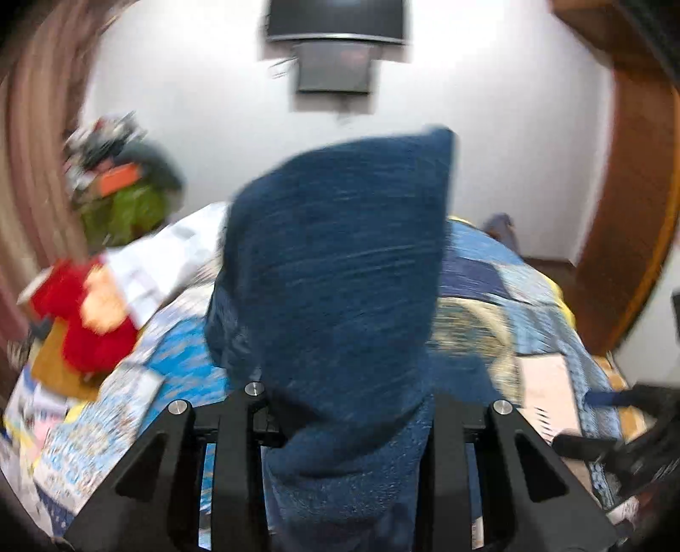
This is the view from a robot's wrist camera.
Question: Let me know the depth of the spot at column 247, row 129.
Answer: Somewhere near 120.3 cm.

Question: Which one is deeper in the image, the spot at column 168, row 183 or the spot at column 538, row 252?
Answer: The spot at column 538, row 252, by depth.

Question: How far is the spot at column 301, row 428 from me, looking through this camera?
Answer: 6.2 cm from the camera.

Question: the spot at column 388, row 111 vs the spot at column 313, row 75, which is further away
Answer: The more distant is the spot at column 388, row 111.

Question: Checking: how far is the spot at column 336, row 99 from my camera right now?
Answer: Roughly 113.8 cm from the viewpoint.

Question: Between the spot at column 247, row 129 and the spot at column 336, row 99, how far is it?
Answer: Approximately 50.3 cm.

